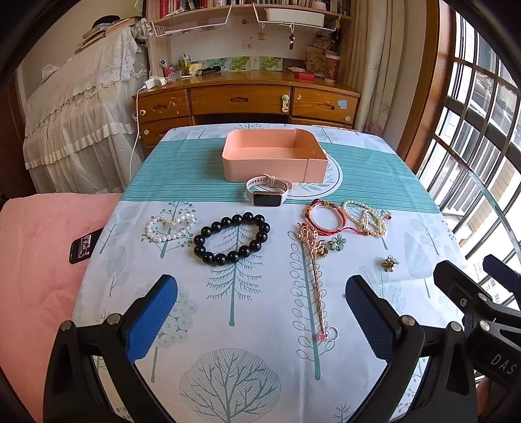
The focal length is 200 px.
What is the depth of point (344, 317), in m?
0.191
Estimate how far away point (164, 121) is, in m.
0.897
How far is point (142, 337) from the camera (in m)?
0.065
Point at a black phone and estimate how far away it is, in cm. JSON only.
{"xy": [89, 240], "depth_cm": 40.3}
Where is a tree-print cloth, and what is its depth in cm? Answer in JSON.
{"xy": [236, 353], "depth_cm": 16.9}
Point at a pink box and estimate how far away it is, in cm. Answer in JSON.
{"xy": [245, 160], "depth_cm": 30.9}
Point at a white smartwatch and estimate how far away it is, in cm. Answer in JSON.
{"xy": [263, 198], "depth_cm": 29.4}
